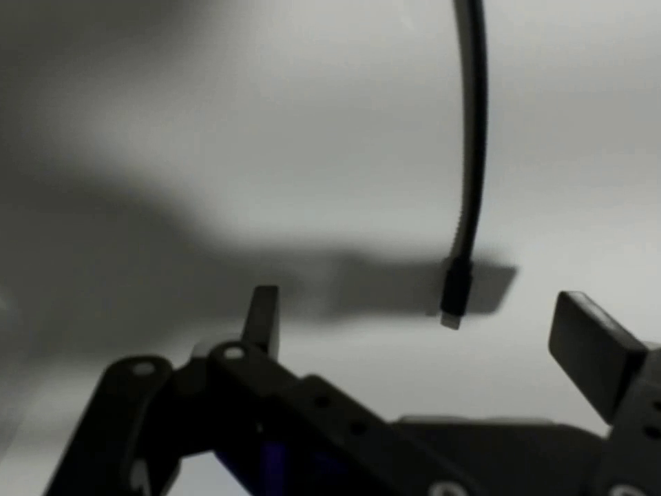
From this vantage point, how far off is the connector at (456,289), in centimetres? 17.0 cm
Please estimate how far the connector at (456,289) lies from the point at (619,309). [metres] 0.069 m
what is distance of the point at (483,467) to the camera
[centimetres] 8.5 cm
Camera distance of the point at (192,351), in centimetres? 18.5 cm
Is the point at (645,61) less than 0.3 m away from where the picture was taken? Yes
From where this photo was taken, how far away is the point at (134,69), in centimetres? 13.0 cm
